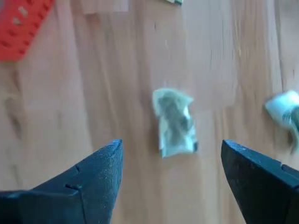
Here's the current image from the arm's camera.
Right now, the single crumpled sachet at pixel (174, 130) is 59 millimetres from the gripper tips.
